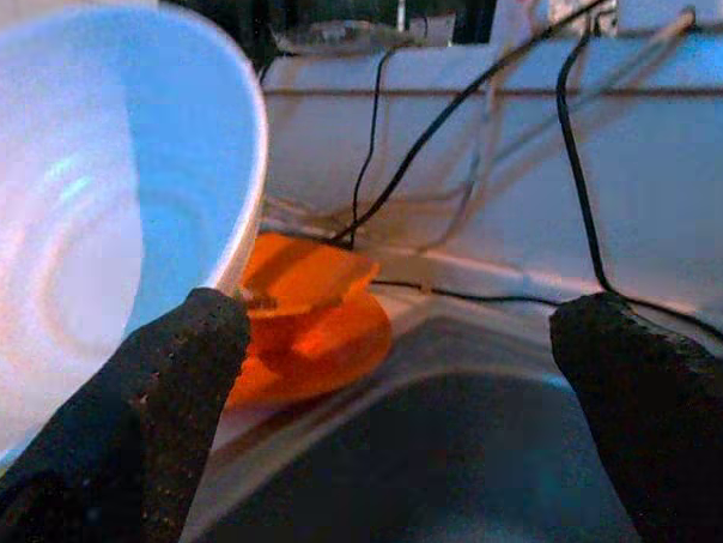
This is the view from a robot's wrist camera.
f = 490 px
Q1. Who is nearer to the camera, the white bowl at (96, 218) or the point at (473, 56)?
A1. white bowl at (96, 218)

Q2. Give me the range from the camera to the point at (388, 400). (in millimetres)
A2. 333

Q3. In terms of distance to the camera, which is greater: the point at (70, 46) or the point at (613, 366)?
A3. point at (70, 46)

Q4. Compare the point at (433, 415) with the point at (667, 338): which one is closer to the camera?
A4. point at (667, 338)

Q5. Need depth of the point at (660, 453) from the camera. (in millimetres)
A5. 71

